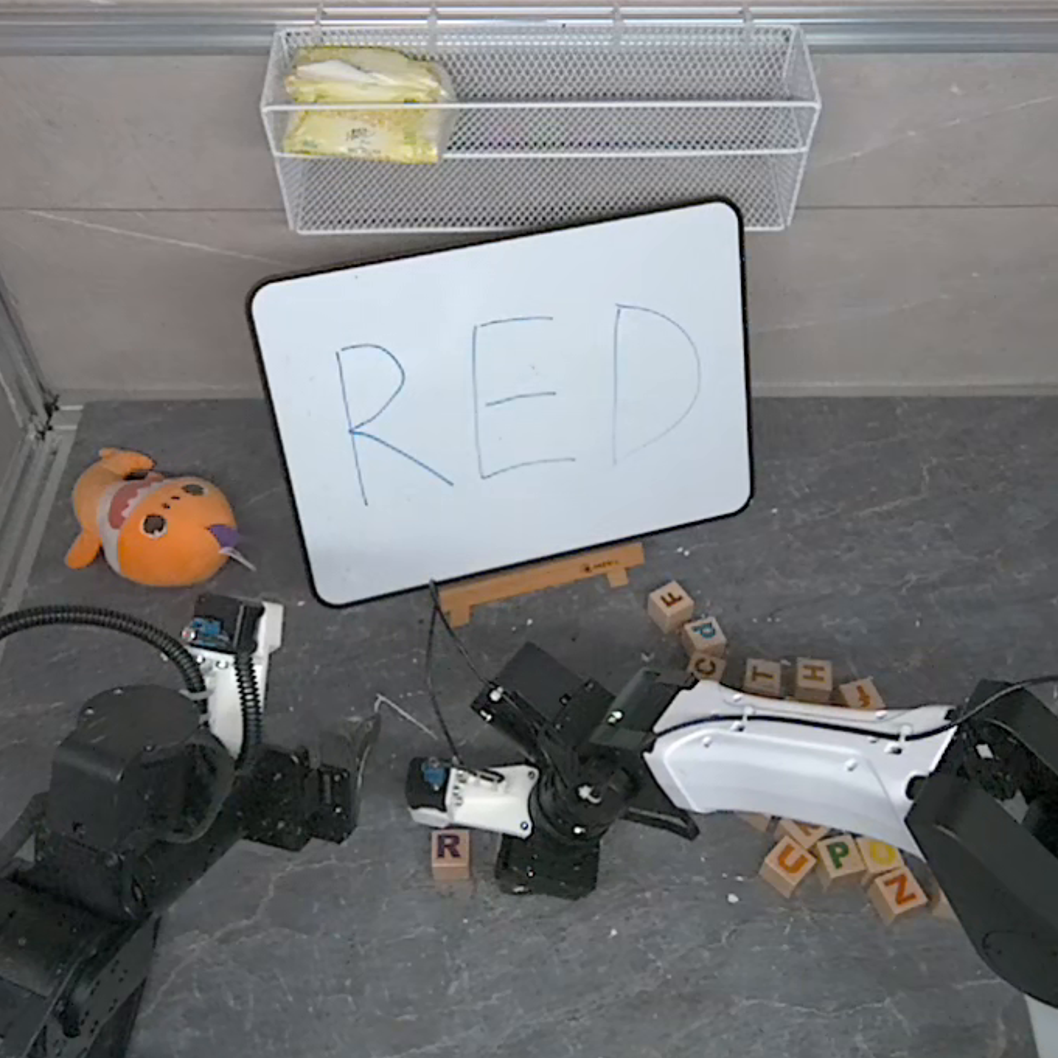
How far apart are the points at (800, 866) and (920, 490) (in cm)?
44.8
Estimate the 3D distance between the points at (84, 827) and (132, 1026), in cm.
38.4
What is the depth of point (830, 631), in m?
1.047
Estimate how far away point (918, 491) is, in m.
1.154
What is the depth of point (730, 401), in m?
1.013
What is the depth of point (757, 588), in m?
1.082
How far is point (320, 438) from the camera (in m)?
0.932
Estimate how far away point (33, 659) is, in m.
1.032
